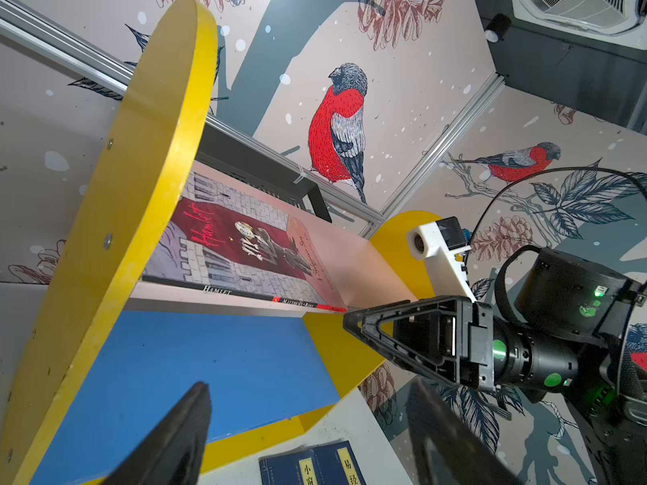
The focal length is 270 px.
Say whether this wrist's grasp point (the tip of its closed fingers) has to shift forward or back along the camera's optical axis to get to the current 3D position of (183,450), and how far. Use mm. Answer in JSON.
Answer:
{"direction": "back", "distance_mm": 20}

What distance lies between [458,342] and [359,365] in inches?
15.71

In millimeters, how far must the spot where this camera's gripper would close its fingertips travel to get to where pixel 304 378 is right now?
520

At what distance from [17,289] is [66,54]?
39.7 cm

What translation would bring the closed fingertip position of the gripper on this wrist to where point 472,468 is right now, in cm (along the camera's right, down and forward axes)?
(3.9, -0.3, -3.2)

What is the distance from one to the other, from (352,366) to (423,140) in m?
0.663

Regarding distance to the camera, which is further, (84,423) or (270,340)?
(270,340)

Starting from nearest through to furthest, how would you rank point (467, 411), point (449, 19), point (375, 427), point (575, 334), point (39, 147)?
point (575, 334) → point (39, 147) → point (449, 19) → point (467, 411) → point (375, 427)

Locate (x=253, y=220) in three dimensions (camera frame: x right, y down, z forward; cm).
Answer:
(-7.6, -2.2, 29.0)

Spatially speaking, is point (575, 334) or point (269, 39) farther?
point (269, 39)

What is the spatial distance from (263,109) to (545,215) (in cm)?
72.5

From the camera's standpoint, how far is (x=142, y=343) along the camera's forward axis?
1.298ft

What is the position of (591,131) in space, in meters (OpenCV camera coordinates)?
(0.642, -0.251, 0.689)

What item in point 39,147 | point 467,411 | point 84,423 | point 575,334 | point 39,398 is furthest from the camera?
point 467,411

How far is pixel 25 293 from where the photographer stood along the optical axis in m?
0.462

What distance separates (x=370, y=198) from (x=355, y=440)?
65.6 centimetres

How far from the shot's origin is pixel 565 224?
2.265 feet

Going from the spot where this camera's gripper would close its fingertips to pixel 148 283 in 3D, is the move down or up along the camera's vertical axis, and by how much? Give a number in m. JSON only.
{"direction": "up", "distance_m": 0.027}

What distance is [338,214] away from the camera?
890mm

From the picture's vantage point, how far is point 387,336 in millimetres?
227

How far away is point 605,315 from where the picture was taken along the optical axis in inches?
9.41

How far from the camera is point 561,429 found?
0.651 metres

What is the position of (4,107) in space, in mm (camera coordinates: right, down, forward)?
(-430, -170, 338)

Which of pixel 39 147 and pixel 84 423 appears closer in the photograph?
pixel 84 423

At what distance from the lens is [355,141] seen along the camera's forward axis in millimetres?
730

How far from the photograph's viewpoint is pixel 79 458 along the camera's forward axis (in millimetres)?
273

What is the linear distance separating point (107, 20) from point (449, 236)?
501 mm
